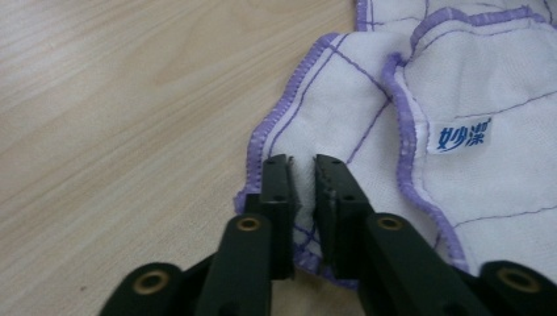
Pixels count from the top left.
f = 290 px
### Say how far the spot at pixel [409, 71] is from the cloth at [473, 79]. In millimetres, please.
~39 mm

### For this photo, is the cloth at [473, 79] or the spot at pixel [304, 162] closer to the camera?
That would be the spot at pixel [304, 162].

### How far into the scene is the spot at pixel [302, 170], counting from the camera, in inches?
Looks like 4.0 in.

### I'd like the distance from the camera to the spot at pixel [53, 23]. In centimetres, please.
I'd say 14.6 cm.

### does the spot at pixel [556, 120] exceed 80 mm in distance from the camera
Yes.

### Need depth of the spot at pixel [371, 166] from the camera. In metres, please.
Depth: 0.110 m.

